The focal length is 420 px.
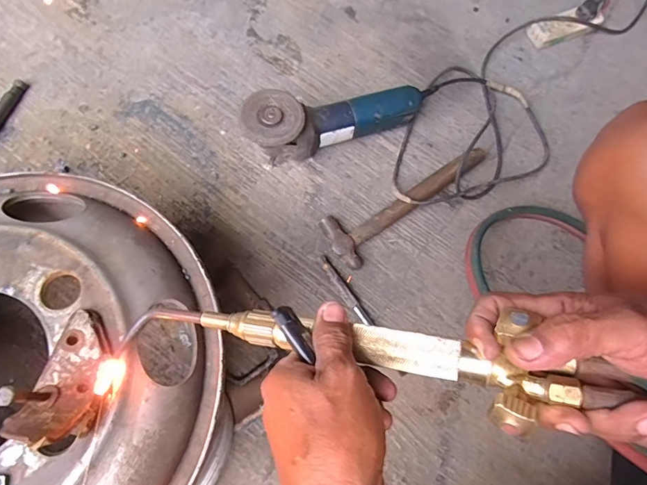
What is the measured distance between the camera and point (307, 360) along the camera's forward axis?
0.27 m

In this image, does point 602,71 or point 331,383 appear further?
point 602,71

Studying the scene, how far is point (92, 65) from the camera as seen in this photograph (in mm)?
729

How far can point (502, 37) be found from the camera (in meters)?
0.78

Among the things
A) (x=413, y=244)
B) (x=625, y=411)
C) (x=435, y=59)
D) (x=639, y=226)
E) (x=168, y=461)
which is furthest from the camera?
(x=435, y=59)

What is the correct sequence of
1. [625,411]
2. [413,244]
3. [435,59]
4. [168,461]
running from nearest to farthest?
[625,411] → [168,461] → [413,244] → [435,59]

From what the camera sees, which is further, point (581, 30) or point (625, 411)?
point (581, 30)

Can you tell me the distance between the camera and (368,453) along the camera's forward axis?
0.688ft

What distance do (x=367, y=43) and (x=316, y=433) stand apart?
0.72m

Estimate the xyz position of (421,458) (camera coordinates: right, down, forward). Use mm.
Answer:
(129, 285, 549)

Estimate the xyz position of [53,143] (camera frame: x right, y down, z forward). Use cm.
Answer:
(-44.0, -16.1, 67.6)

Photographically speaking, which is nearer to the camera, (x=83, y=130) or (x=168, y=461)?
(x=168, y=461)

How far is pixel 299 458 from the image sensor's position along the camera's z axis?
21.2cm

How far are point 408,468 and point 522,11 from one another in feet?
2.75

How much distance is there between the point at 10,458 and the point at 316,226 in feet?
1.43

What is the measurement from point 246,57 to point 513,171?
0.51m

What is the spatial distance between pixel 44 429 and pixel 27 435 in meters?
0.01

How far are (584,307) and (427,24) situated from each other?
69.6 cm

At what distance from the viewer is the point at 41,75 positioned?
720mm

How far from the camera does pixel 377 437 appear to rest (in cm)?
21.8

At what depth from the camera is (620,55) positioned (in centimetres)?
79.2

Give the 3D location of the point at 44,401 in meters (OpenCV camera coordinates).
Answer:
(-0.224, 0.127, 0.333)

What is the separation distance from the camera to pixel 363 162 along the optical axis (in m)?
0.69
